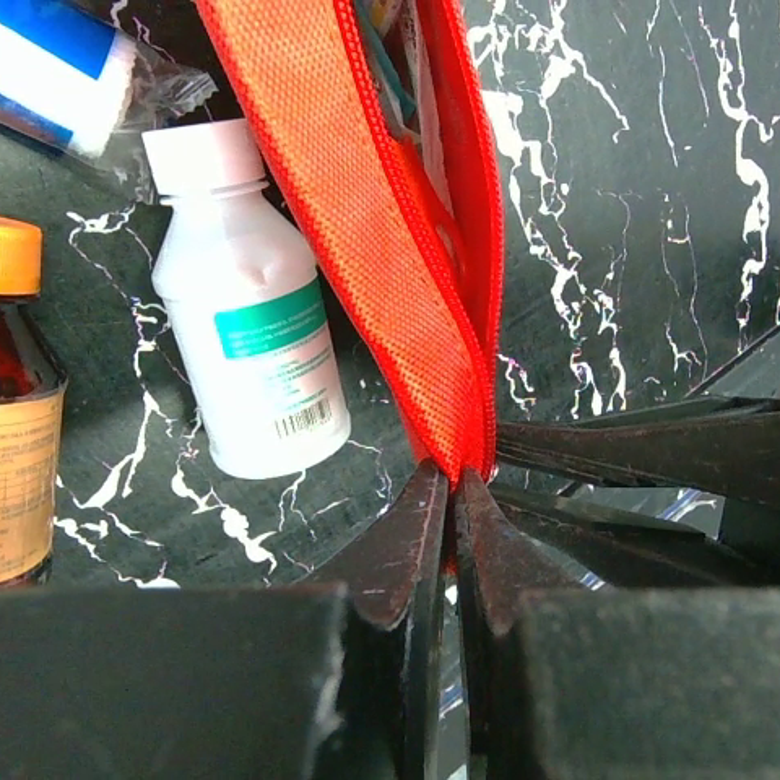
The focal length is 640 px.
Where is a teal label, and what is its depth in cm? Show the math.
Position in the image: (259, 329)
Edge pixels: (221, 340), (323, 305)
Span in pixels = sqrt((323 - 221)^2 + (340 - 305)^2) = 108 px
Physical span: about 3.1 cm
Depth = focal length * physical span / span in pixels = 640 * 3.1 / 108 = 18.4 cm
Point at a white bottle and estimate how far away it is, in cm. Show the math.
Position in the image: (236, 275)
Edge pixels: (201, 125), (278, 474)
Span in pixels = sqrt((278 - 201)^2 + (474 - 125)^2) = 357 px
Physical span: about 9.8 cm
Depth = focal length * physical span / span in pixels = 640 * 9.8 / 357 = 17.6 cm
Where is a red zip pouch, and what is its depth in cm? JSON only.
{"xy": [410, 247], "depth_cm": 11.8}
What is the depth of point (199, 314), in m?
0.17
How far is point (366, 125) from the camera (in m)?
0.11
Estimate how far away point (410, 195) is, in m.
0.12
